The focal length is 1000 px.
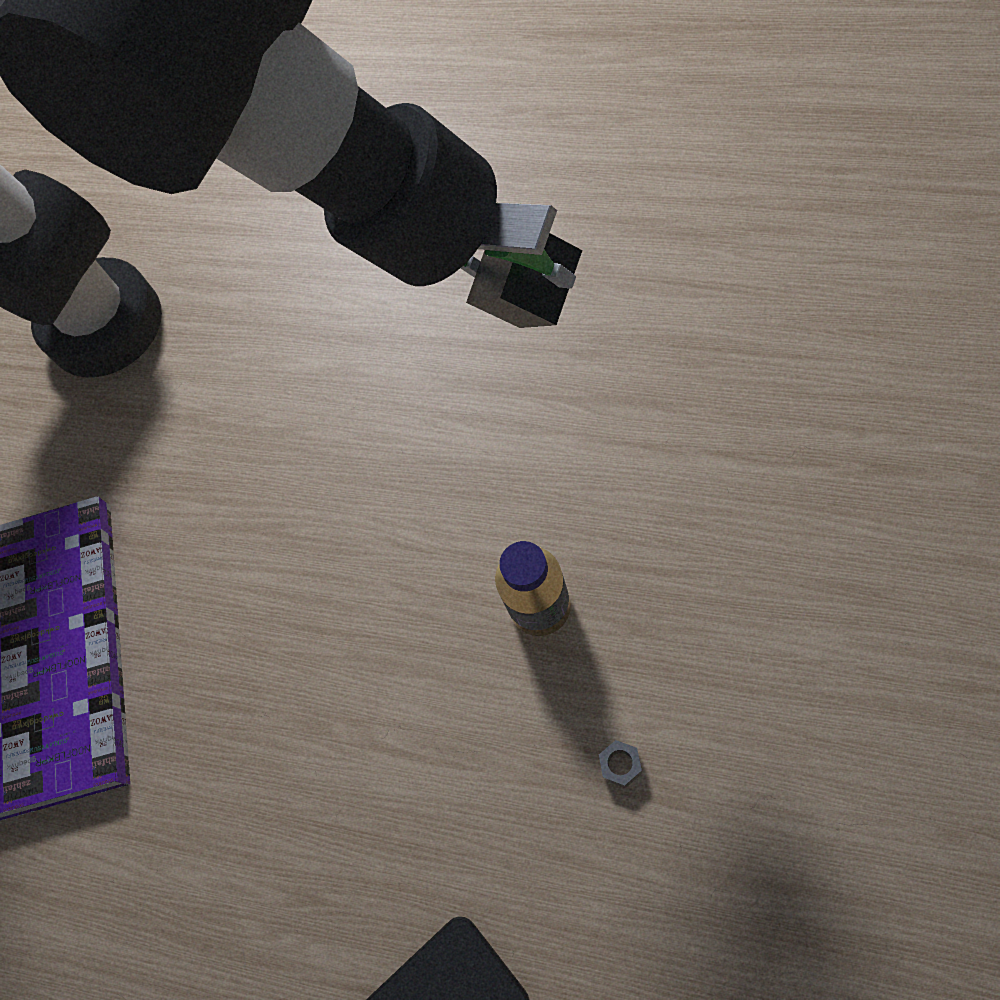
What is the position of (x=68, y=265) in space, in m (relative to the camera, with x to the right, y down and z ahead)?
(-0.334, -0.181, 0.774)

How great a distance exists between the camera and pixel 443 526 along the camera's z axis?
76.0cm

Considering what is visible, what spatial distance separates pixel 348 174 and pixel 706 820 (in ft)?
1.500

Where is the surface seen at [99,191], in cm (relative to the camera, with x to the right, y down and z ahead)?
(-38.4, -29.6, 96.0)

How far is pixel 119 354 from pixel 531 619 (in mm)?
436

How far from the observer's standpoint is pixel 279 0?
0.359m

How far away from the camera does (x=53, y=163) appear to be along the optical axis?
986 millimetres

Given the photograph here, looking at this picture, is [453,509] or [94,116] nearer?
[94,116]

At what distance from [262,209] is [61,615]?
1.327ft

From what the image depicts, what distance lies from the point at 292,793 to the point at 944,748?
0.435 meters

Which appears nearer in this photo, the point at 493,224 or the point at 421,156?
the point at 421,156

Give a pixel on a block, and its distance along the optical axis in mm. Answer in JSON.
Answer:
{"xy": [523, 287], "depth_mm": 513}

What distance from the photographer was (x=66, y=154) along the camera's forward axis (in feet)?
3.242

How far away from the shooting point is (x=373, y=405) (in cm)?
81.4

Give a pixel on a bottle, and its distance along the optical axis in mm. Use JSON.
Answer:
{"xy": [532, 588], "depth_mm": 643}

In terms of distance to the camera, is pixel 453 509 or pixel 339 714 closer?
pixel 339 714

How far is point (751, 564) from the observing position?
0.710 m

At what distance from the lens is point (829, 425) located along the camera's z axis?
743 millimetres

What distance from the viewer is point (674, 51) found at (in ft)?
3.000
